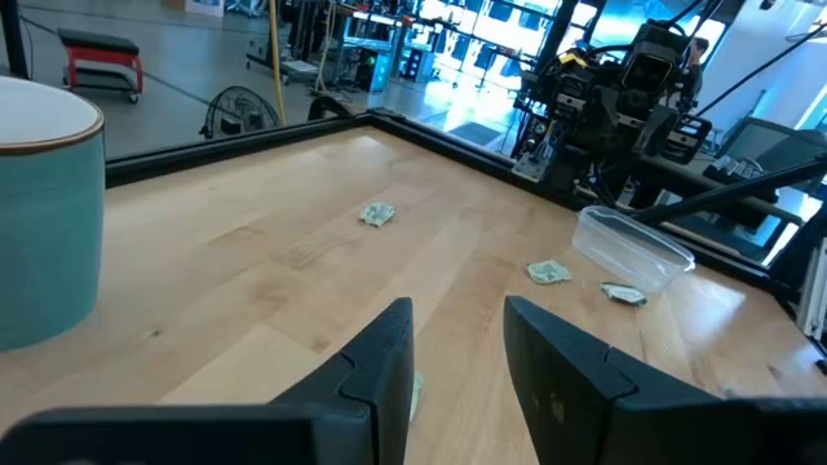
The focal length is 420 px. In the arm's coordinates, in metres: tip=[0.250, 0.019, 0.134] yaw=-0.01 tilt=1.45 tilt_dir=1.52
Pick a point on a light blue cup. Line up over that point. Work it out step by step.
Light blue cup: pixel (53, 159)
Where the gripper would land: below the image
Gap right in the image ≈ -0.171 m
Gap up in the image ≈ 0.095 m
Image right, in the arm's axes = (cos(yaw), sin(yaw)) = (cos(-0.01), sin(-0.01)) = (1.000, -0.010)
Image up, in the arm's axes = (-sin(yaw), cos(yaw)) = (0.010, 1.000)
Move = gap right × image right + gap up × image up = -0.171 × (1.000, -0.010) + 0.095 × (0.010, 1.000) = (-0.170, 0.097) m
New position = tip + move = (0.250, 0.019) + (-0.170, 0.097) = (0.080, 0.116) m
Distance to move = √((-0.170)² + 0.097²) = 0.196 m
Already lined up (within 0.02 m)? 0.196 ≥ 0.02, so no
